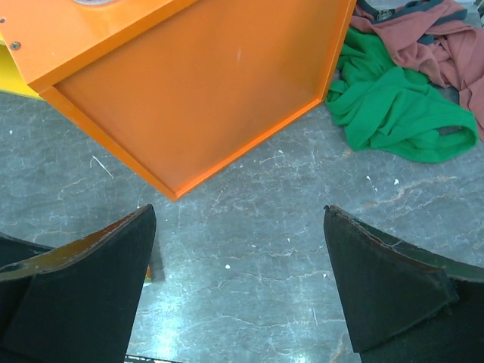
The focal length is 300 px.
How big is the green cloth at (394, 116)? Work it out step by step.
Real size ≈ 23.8 cm
Edges: (341, 73), (447, 159)
Apparent size = √((447 - 341)² + (159 - 73)²) = 136 px
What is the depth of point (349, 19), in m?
0.387
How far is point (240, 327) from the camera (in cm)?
46.0
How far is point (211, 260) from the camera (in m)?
0.496
